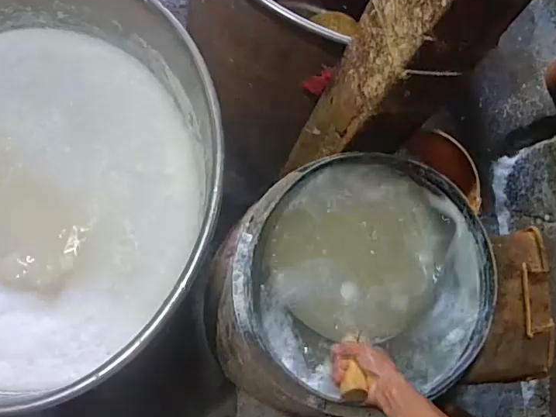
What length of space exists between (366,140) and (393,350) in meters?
0.349

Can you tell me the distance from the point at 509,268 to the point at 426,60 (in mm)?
647

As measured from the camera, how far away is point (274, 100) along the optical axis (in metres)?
1.033

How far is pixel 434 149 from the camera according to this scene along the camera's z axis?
4.139ft

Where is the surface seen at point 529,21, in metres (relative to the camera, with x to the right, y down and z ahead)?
(1.235, -0.866, 1.962)

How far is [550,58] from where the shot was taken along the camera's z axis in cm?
191.5

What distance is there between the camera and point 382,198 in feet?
2.501

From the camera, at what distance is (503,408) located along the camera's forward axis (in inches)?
55.00

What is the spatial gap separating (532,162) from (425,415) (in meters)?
1.530

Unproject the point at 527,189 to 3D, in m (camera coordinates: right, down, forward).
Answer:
(0.988, -0.049, 1.720)

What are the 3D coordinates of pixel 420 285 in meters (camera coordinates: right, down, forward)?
(0.227, 0.128, 0.741)

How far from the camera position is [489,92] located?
179.8cm

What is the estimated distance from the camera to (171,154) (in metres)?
0.879

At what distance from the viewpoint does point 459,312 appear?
740mm

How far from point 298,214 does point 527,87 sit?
5.353 ft

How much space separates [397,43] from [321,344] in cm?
44.7

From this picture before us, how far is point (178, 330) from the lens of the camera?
1173mm

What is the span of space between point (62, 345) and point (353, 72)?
66.7cm
